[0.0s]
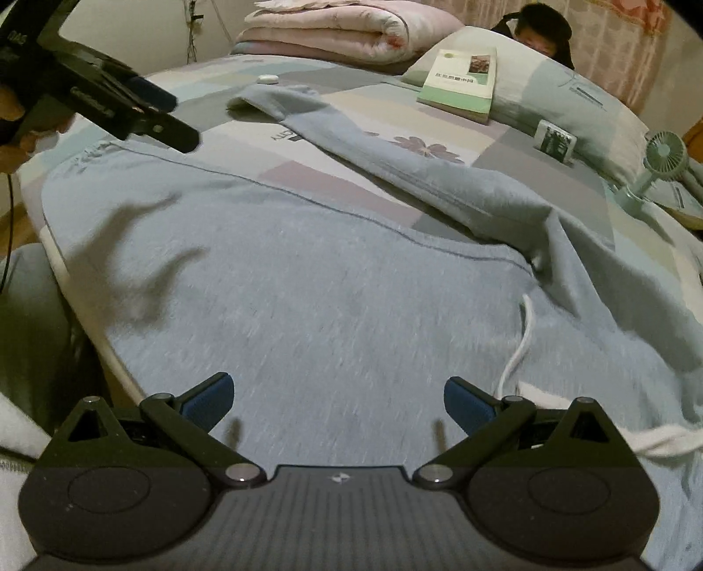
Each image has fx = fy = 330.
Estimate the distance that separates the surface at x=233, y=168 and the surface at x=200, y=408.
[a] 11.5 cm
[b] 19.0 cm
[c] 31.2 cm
[c] 31.2 cm
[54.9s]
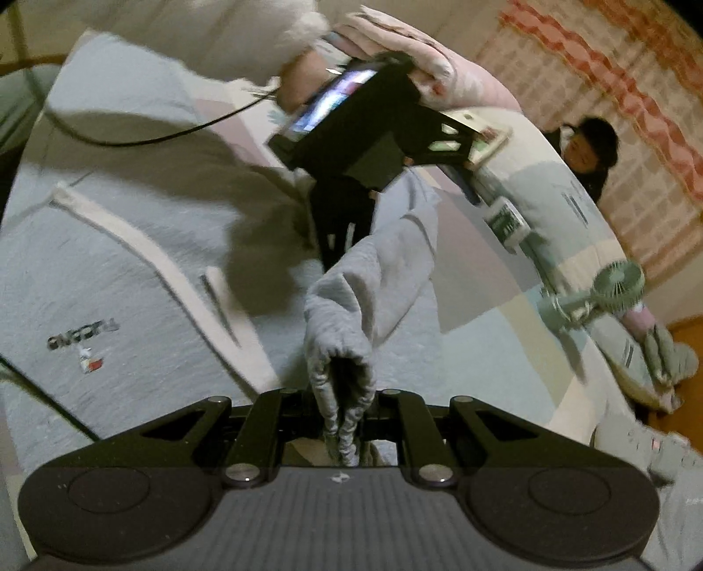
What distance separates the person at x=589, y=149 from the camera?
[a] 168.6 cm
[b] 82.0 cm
[b] 82.0 cm
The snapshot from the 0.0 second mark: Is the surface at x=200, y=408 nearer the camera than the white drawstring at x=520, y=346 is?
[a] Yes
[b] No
[a] Yes
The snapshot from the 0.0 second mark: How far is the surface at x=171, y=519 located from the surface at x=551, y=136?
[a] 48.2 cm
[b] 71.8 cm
[b] 71.8 cm
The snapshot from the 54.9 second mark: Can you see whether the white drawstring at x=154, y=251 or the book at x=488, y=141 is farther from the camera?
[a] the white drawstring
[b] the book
[b] the book
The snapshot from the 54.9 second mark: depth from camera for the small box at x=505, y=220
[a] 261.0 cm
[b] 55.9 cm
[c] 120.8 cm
[b] 55.9 cm
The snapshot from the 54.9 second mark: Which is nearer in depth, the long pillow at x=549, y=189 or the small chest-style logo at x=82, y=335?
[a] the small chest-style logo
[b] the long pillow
[a] the small chest-style logo
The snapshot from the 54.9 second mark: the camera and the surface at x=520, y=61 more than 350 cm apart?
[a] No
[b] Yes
[a] No
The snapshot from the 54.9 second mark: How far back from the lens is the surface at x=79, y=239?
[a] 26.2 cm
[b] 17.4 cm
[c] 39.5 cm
[b] 17.4 cm
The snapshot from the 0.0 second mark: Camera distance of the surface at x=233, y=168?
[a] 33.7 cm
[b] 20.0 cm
[a] 33.7 cm
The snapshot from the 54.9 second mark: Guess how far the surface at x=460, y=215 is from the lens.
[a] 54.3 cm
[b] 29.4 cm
[a] 54.3 cm
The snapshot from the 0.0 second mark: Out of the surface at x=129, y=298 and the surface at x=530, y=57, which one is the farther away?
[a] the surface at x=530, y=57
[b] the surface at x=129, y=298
[a] the surface at x=530, y=57
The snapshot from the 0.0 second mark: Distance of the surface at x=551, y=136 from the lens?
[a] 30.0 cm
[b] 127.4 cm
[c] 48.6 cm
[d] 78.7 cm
[c] 48.6 cm
